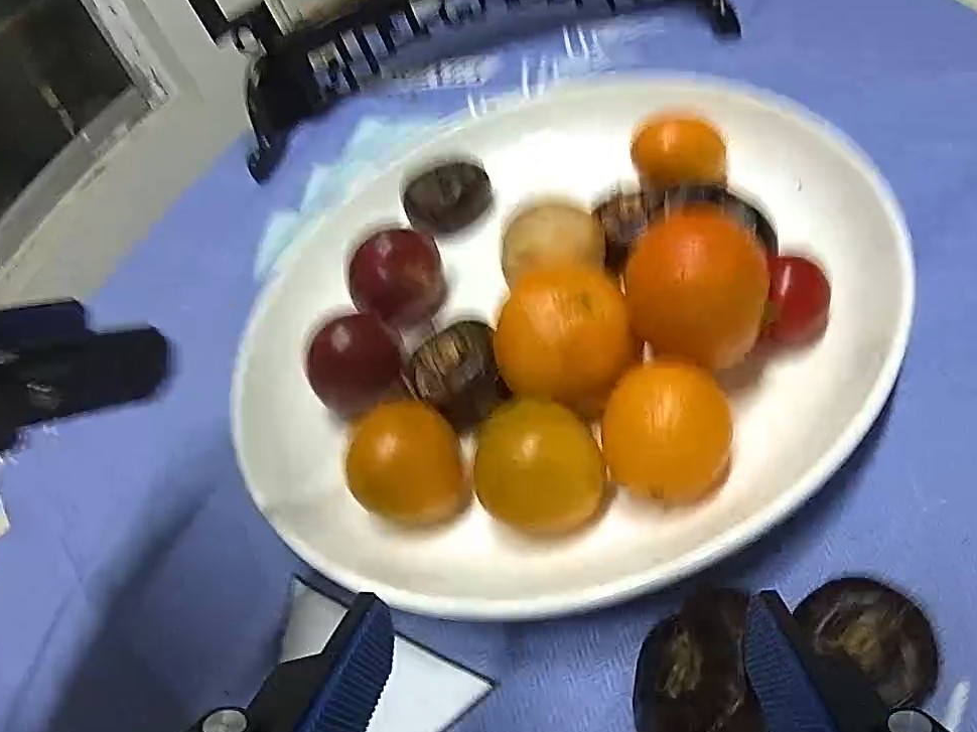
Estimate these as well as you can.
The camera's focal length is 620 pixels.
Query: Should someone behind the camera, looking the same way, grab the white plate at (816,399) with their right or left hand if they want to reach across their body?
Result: left
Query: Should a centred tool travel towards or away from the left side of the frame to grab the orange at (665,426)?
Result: away from
